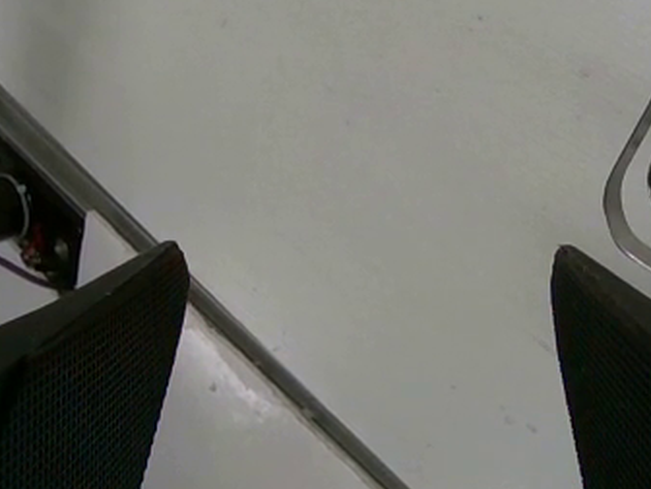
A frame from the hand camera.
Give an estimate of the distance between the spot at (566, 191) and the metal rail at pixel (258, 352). 29.3cm
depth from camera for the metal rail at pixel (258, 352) 59.0cm
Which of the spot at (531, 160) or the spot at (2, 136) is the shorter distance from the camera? the spot at (531, 160)
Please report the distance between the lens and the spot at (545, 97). 37.4cm
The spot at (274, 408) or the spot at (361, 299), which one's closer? the spot at (361, 299)
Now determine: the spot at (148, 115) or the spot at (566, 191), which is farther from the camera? the spot at (148, 115)
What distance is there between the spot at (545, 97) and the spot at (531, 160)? 3.4cm
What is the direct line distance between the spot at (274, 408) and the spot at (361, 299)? 13.2cm
